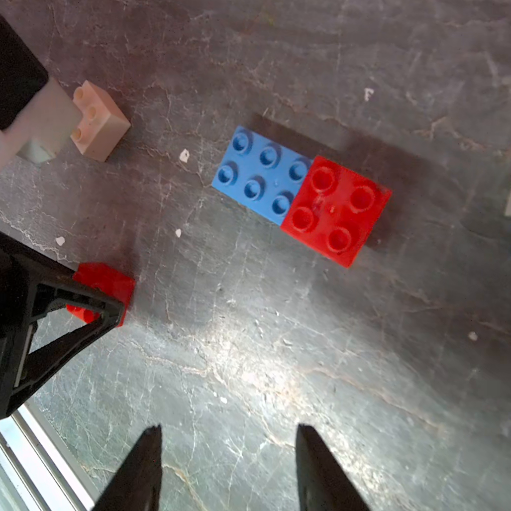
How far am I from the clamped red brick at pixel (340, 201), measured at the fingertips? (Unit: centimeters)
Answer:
9.1 cm
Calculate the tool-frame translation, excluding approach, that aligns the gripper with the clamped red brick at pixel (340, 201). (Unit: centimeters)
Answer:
right 4.4 cm, up 4.8 cm
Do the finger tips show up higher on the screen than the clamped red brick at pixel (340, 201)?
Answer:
no
